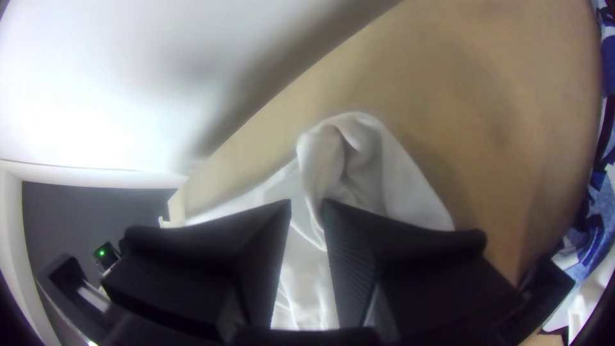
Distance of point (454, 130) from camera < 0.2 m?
Yep.
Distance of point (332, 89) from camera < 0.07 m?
Nope.
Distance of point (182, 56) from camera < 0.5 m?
Yep.
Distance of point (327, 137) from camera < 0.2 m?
Yep.
